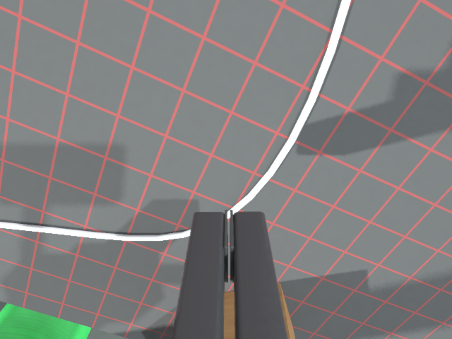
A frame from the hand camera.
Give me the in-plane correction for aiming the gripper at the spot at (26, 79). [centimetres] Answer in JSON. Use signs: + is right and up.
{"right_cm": -11.1, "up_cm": 5.1}
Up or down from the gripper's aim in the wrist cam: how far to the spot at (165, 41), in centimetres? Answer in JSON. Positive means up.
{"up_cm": 7.1}
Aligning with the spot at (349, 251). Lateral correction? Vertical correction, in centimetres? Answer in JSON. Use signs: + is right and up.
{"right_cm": 8.7, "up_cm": -6.8}
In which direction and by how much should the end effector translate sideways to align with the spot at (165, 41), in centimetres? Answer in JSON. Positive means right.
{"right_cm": -3.3}
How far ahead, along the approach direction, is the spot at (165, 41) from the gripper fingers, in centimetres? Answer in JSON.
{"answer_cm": 6.1}
